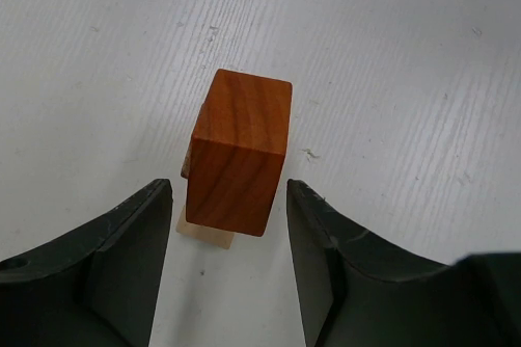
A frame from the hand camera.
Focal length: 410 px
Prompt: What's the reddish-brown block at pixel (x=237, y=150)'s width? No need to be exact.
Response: approximately 3 cm

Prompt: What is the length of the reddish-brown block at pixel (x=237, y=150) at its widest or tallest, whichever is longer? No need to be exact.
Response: approximately 6 cm

